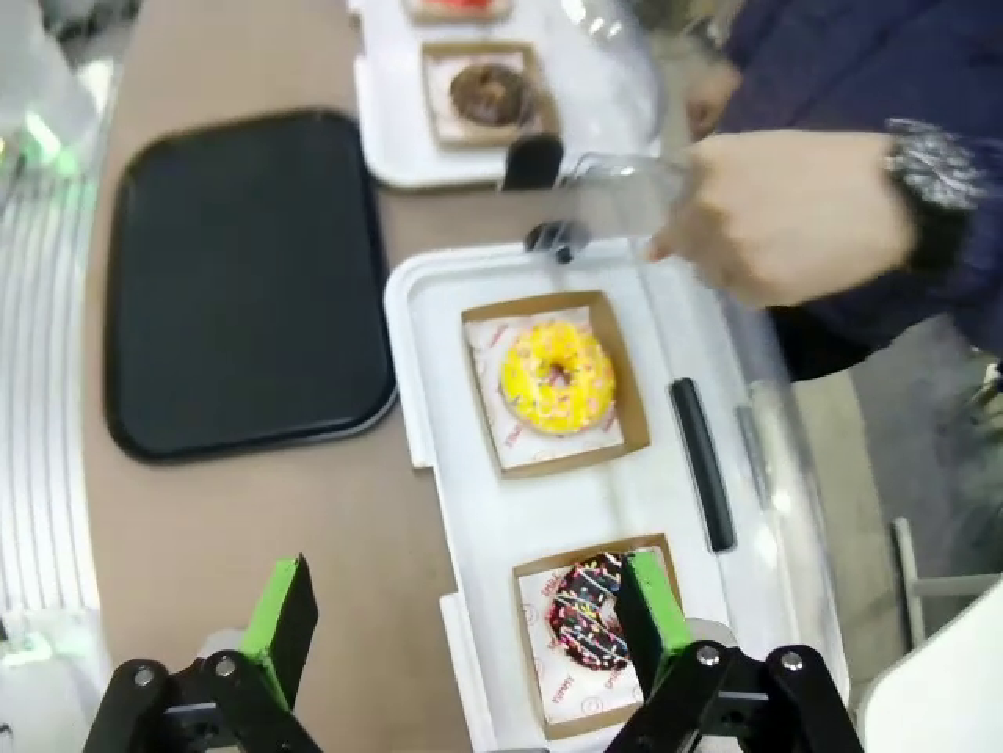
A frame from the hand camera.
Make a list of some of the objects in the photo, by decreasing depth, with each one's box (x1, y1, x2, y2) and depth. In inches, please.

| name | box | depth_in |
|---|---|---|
| white plastic tray | [349, 0, 660, 190] | 23.2 |
| chocolate donut | [450, 63, 534, 127] | 21.0 |
| brown cardboard box | [422, 41, 561, 147] | 20.4 |
| white plastic tray | [386, 240, 848, 751] | 18.8 |
| black tray | [105, 111, 396, 461] | 18.4 |
| brown cardboard box | [461, 290, 650, 478] | 18.4 |
| yellow donut | [502, 323, 616, 435] | 18.2 |
| chocolate donut | [547, 552, 630, 671] | 15.6 |

